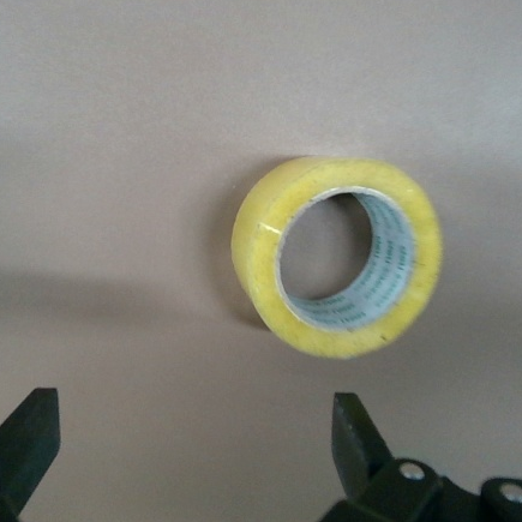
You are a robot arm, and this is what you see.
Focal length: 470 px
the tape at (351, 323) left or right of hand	Right
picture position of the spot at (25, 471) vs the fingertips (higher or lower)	Lower
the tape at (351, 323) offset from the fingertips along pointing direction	10.3 cm
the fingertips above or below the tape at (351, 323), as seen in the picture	Below
